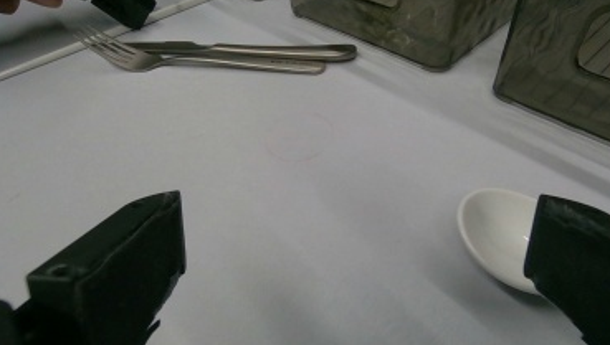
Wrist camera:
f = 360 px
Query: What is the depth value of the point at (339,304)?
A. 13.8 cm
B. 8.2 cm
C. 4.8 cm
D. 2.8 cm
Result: A.
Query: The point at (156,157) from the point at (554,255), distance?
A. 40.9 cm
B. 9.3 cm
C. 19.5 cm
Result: C.
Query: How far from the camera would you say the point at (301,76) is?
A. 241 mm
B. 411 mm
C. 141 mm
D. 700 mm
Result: A.
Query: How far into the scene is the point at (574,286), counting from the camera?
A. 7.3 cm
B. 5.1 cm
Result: A.
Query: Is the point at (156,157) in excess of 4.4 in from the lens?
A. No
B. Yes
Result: B.
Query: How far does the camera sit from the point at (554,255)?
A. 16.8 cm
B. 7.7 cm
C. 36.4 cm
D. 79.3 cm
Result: B.
